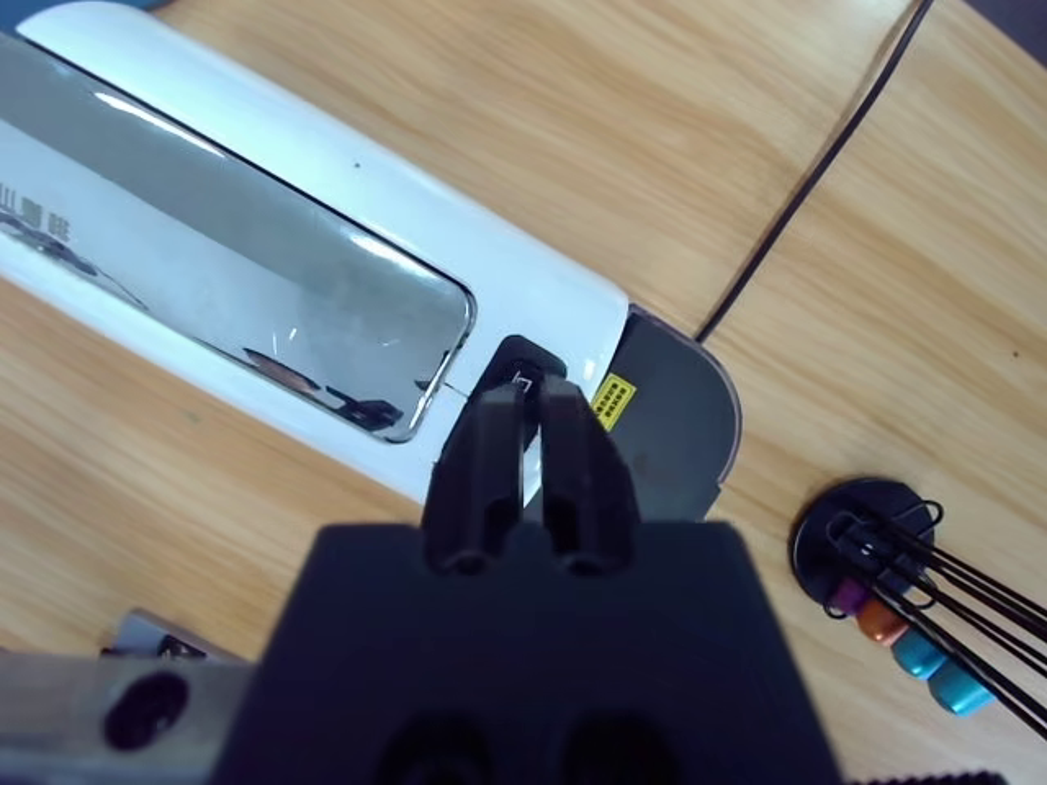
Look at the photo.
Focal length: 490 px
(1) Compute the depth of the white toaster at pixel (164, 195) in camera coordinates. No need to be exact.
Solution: 125 mm
